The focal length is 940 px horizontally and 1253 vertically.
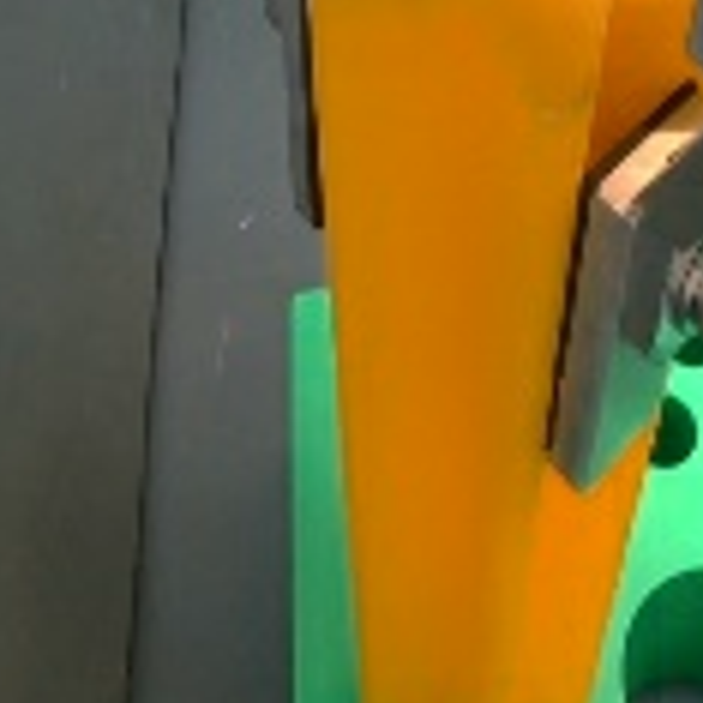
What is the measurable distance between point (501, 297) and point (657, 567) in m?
0.14

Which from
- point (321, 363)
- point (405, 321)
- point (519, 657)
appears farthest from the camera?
point (321, 363)

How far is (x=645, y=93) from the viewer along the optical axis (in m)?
0.13

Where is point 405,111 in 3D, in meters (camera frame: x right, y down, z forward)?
(0.008, -0.026, 0.139)

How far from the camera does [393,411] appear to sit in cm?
16.8

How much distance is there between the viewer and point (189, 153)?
0.44m

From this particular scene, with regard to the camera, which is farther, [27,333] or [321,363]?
[27,333]

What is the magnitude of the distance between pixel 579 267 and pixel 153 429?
0.25 metres

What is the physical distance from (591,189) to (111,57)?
33.8 cm

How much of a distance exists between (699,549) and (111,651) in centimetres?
18.1

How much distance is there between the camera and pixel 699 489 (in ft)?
0.86

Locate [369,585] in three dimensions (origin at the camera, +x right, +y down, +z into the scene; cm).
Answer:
(0.4, 3.6, 19.1)

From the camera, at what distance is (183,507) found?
33.9cm

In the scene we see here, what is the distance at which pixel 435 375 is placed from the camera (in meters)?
0.16

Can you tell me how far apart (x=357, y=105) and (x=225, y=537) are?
20.9cm

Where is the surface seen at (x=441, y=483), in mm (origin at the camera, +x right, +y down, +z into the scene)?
(17, 19, 173)

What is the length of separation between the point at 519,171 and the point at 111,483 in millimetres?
232

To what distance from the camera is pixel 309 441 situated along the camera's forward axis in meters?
0.28

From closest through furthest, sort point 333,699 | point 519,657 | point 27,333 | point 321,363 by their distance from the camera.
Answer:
point 519,657 → point 333,699 → point 321,363 → point 27,333

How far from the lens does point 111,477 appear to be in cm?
32.8

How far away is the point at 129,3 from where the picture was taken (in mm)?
452

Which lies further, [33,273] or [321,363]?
[33,273]

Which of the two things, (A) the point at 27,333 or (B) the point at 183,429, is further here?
(B) the point at 183,429
